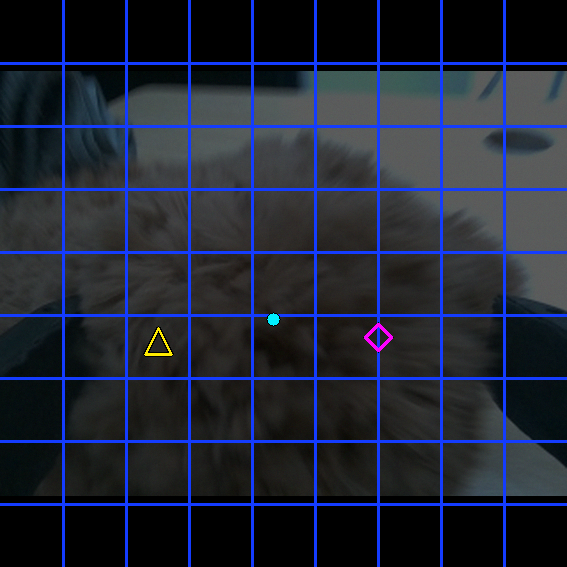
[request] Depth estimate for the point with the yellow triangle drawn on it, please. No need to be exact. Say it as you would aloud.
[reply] sixty-nine millimetres
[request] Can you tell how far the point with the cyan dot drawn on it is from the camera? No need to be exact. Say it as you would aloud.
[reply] sixty-nine millimetres
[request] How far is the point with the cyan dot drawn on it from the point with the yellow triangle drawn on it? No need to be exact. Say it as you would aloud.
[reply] twenty-two millimetres
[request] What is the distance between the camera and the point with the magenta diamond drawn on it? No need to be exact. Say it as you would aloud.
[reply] seventy-two millimetres
